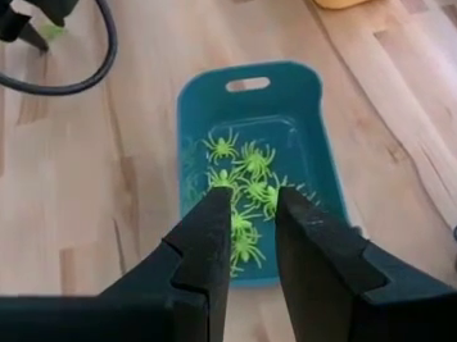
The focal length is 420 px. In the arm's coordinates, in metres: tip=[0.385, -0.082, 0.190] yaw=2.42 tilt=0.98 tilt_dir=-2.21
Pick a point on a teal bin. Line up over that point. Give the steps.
Teal bin: at (267, 115)
Spot straight below the gripper: (275, 340)
Gap right in the picture ~ 0.006 m
Gap up in the picture ~ 0.165 m
Picture right, in the arm's axes = (cos(yaw), sin(yaw)) = (cos(2.42), sin(2.42)) = (-0.751, 0.661)
Picture up, in the arm's axes = (-sin(yaw), cos(yaw)) = (-0.661, -0.751)
Move = gap right * picture right + gap up * picture up = 0.006 * (-0.751, 0.661) + 0.165 * (-0.661, -0.751) = (-0.114, -0.120) m
Target = tip + move = (0.385, -0.082) + (-0.114, -0.120) = (0.271, -0.202) m
Length of the move = sqrt((-0.114)**2 + (-0.120)**2) = 0.166 m
Lined up to begin with (within 0.02 m)? 0.166 >= 0.02, so no
